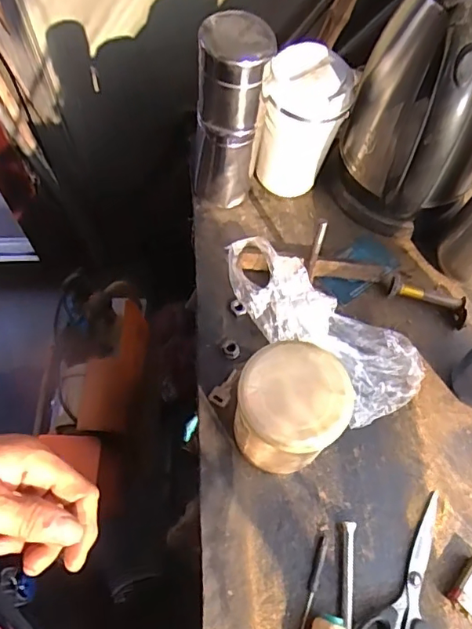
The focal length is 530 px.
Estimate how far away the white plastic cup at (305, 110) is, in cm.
54.8
